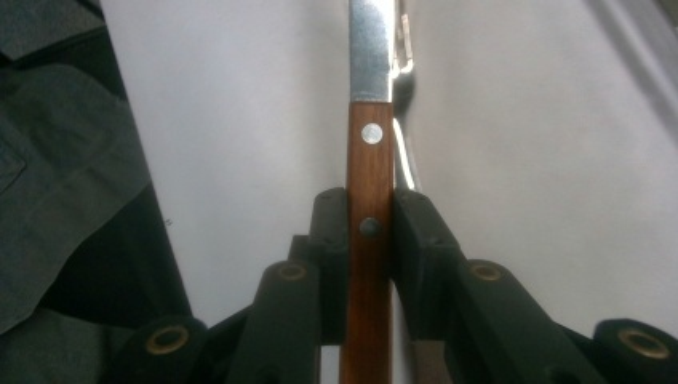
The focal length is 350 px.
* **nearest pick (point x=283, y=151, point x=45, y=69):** point x=283, y=151
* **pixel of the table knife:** x=370, y=172
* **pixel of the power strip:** power strip not visible
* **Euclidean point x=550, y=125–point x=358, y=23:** 10.9 centimetres
